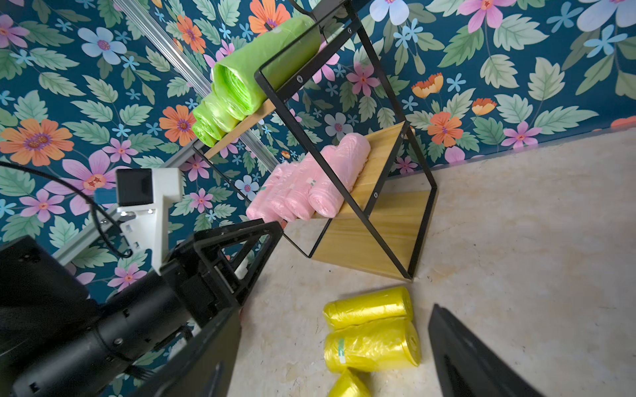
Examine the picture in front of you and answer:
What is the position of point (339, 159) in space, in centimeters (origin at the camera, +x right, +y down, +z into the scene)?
(1.7, -4.8, 34.1)

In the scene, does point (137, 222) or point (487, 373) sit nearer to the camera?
point (487, 373)

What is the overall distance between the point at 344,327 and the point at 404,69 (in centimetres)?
46.9

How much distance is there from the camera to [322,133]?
675 millimetres

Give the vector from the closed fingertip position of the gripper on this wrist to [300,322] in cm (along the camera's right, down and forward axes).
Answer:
(-5.9, 20.4, 37.6)

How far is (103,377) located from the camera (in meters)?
0.162

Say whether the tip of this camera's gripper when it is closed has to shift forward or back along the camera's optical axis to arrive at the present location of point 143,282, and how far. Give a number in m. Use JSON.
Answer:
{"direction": "forward", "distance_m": 0.089}

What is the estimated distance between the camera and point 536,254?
30.3cm

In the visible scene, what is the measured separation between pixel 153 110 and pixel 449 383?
819 mm

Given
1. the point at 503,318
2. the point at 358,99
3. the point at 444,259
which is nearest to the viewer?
the point at 503,318

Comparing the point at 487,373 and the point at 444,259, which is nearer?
the point at 487,373

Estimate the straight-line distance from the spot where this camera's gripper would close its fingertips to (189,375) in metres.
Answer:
0.051

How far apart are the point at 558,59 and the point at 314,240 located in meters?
0.593

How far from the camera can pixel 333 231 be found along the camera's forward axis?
60.3 centimetres

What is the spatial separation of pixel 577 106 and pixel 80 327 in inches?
26.67

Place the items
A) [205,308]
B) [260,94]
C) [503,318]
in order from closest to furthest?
[205,308] → [260,94] → [503,318]

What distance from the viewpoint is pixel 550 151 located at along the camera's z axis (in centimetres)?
39.0

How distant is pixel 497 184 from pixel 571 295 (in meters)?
0.201

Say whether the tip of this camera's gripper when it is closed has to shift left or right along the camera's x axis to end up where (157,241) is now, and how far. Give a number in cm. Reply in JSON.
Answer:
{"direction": "left", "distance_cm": 14.4}

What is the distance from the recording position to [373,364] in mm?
299

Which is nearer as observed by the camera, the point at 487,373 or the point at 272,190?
the point at 487,373

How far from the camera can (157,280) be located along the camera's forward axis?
7.18 inches

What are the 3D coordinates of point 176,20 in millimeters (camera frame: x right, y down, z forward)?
(-403, -427, 586)

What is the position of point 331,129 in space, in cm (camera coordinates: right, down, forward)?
(0.8, -17.5, 64.8)

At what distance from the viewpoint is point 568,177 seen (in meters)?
0.343

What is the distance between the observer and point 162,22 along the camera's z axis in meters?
0.613

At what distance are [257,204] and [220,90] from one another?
0.742ft
